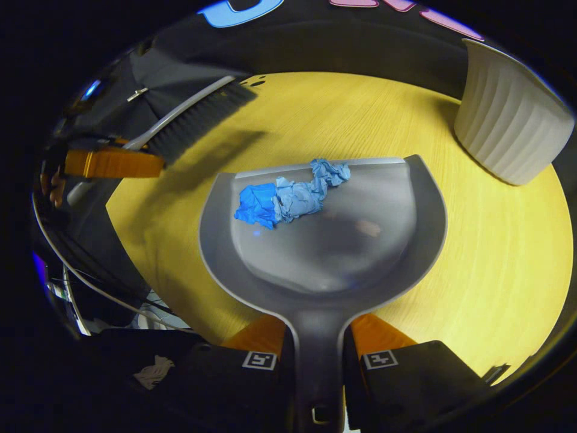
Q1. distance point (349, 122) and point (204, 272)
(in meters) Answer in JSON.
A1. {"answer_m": 0.291}

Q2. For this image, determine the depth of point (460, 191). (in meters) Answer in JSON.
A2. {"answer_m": 0.151}

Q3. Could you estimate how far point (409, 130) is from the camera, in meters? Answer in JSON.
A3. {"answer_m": 0.210}

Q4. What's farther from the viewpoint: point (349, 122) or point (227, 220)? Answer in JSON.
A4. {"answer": "point (349, 122)"}

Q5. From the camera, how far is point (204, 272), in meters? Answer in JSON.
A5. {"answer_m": 0.189}

